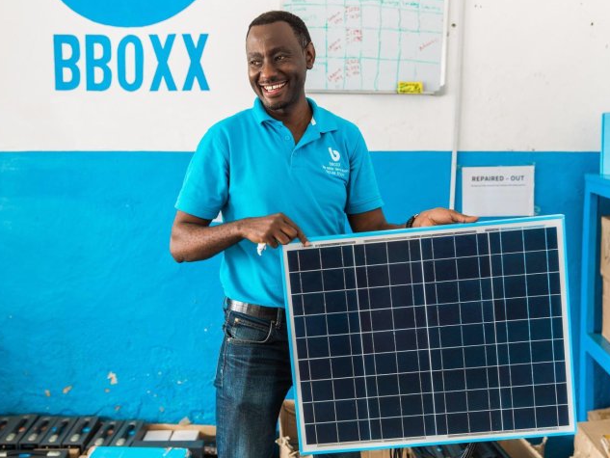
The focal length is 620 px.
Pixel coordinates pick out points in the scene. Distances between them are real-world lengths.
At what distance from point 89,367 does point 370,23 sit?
2.02 m

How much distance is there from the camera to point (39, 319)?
2.93m

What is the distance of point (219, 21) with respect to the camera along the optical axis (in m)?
2.72

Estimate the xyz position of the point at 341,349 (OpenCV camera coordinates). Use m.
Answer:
(0.09, 0.30, 1.56)

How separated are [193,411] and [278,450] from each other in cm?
46

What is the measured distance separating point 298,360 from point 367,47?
1.57m

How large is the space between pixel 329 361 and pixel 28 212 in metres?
1.91

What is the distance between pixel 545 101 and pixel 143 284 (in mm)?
1980

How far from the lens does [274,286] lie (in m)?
1.65

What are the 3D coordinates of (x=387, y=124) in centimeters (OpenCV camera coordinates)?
(36, -46, 274)

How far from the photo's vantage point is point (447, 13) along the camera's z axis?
2.63 m

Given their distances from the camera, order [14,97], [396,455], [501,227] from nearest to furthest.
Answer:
[501,227]
[396,455]
[14,97]

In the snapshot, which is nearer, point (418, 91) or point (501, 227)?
point (501, 227)

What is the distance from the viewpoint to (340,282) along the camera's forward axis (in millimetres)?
1537

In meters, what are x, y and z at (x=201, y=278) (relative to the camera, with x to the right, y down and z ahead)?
(-0.47, 0.23, 2.87)

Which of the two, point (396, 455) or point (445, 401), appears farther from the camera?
point (396, 455)

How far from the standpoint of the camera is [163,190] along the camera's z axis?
2826mm

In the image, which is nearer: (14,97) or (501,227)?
(501,227)

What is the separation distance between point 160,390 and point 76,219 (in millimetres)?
888

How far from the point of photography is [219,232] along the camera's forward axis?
5.07 feet

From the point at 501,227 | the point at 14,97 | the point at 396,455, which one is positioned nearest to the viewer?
the point at 501,227

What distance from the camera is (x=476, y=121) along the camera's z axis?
108 inches

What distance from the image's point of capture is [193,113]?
2.78 meters
